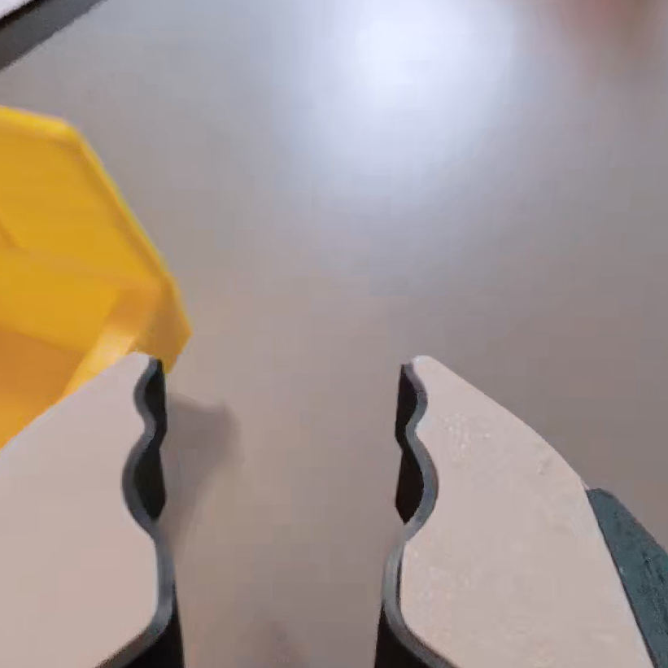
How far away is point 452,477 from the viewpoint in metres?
0.09

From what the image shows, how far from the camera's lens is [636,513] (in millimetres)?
207

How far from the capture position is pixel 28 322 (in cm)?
24.1

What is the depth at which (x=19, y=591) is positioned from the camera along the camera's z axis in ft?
0.23

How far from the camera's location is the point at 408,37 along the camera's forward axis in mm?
339

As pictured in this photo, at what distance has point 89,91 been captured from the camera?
0.33 meters

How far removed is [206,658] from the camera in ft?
0.61

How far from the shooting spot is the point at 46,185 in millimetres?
174

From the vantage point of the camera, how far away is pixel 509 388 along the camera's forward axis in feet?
0.76
